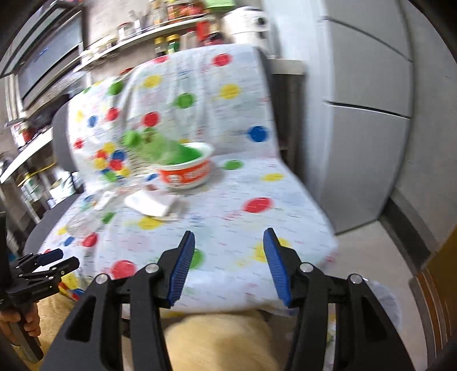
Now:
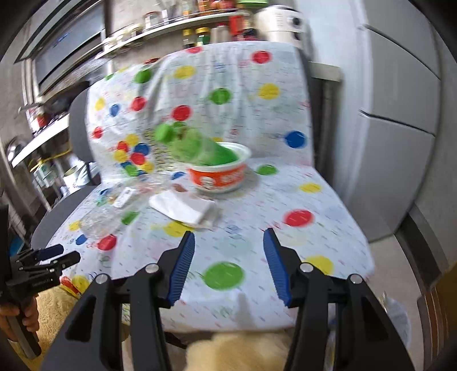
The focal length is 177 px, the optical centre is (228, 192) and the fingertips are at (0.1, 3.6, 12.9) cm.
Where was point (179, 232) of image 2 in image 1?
[151, 225]
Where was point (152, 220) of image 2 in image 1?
[127, 217]
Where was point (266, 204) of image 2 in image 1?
[229, 195]
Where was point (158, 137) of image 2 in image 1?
[126, 143]
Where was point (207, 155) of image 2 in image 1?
[170, 155]
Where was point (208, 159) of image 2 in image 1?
[172, 158]
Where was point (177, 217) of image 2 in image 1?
[148, 212]
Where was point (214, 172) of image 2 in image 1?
[179, 170]
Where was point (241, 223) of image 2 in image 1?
[204, 213]
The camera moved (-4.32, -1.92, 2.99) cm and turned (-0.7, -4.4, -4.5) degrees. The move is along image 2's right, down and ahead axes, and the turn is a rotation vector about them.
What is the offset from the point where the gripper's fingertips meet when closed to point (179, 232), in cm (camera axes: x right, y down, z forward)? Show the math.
Same point in image 1: (151, 225)
Lens distortion: too large to triangulate
Depth by eye ≈ 28.1 cm
Right of the camera ≈ -8.0 cm
Down from the camera ≈ 6.6 cm
From the fingertips = (right, down, depth) - fingertips = (-8.0, 6.6, 28.1) - (0.1, 3.6, 12.9) = (-8.1, 3.0, 15.2) cm
Between the fingers? no
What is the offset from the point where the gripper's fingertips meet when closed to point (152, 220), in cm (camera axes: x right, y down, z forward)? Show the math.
Same point in image 1: (127, 217)
Lens distortion: large, but it has little effect on this depth
Without the rotation = (127, 217) rotated by (0.7, 4.4, 4.5) degrees = (143, 207)
Parallax in y = 207 - 220 = -13 px
Pixels from centre = 207 - 192 = 15 px
Depth = (focal length × move down - pixels from centre × move ahead) / parallax = (177 × (-1.92) - 15 × 2.99) / (-13) = (-339.84 - 44.85) / (-13) = -384.69 / (-13) = 29.6 cm
Right of the camera ≈ -13.8 cm
Down from the camera ≈ 5.0 cm
From the fingertips = (right, down, depth) - fingertips = (-13.8, 5.0, 29.6) - (0.1, 3.6, 12.9) = (-13.9, 1.4, 16.7) cm
Between the fingers? no
